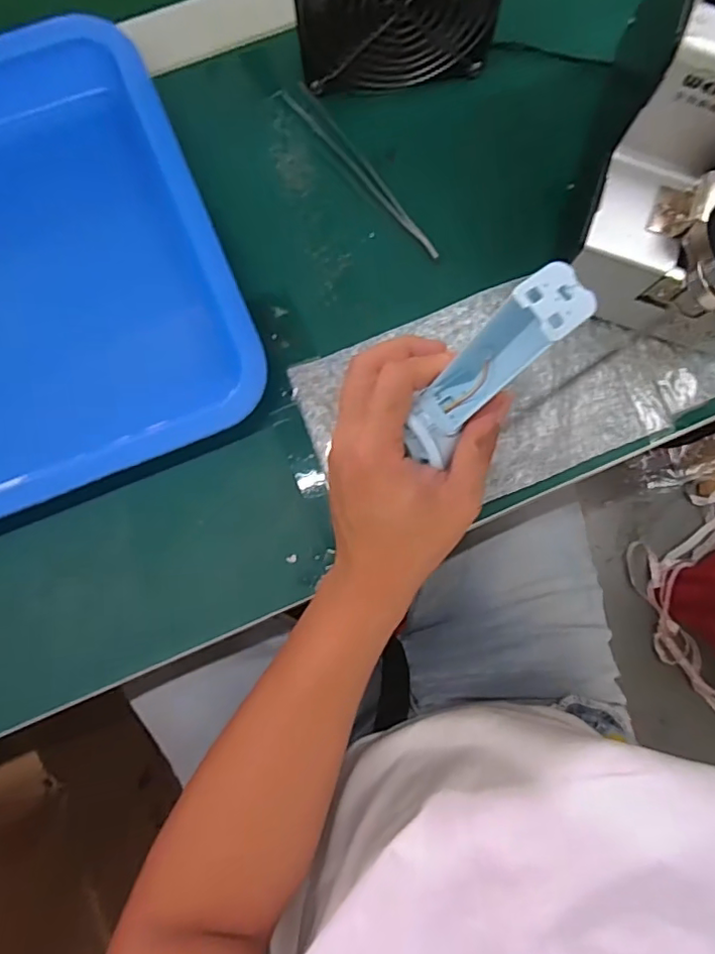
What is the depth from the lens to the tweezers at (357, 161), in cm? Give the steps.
Edges: (281, 89), (439, 257)
Physical size parallel to the image plane ≈ 14.8 cm
Size in the image = √((439 − 281)² + (257 − 89)²) = 231 px
Focal length ≈ 580 px
Depth = focal length × physical size ÷ size in the image = 580 × 14.8 ÷ 231 = 37.2 cm
